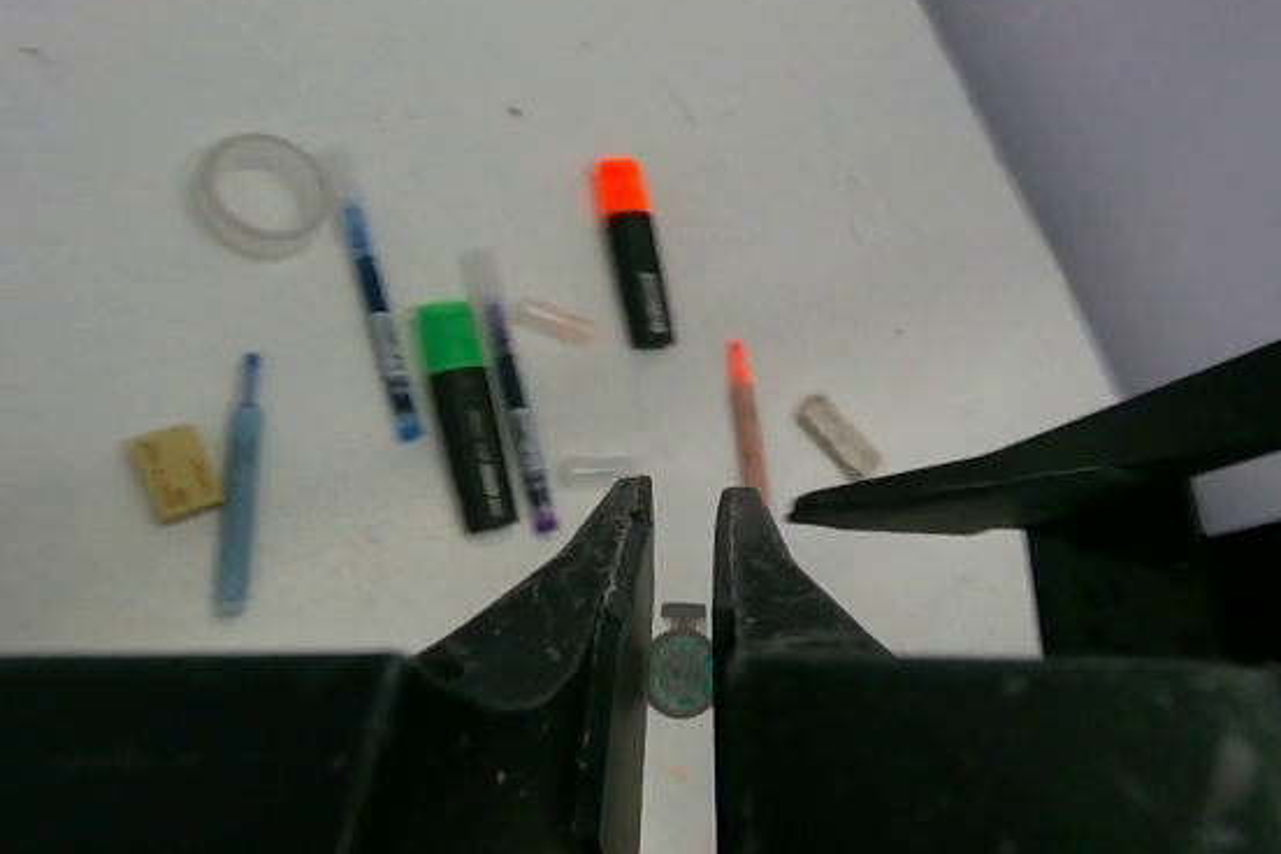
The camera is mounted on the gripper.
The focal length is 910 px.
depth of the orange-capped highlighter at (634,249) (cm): 48.0
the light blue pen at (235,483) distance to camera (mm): 352
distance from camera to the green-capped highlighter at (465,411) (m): 0.403
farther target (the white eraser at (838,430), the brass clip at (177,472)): white eraser
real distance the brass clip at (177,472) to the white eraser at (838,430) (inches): 12.8
